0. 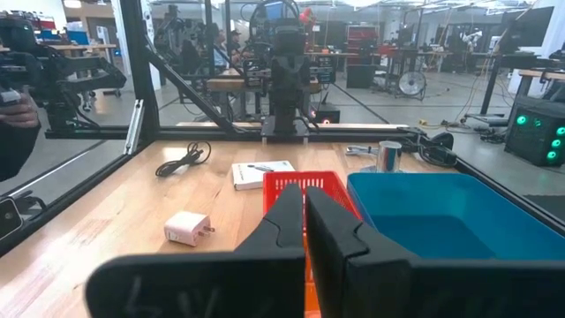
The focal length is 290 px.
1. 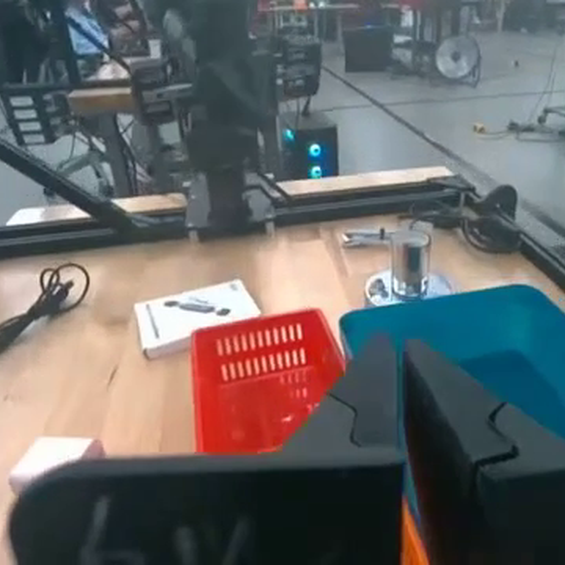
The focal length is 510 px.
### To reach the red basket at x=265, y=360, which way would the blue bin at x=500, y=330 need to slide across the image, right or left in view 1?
Left

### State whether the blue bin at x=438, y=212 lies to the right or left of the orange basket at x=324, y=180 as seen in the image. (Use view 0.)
Right

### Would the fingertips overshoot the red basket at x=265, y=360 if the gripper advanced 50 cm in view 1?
Yes

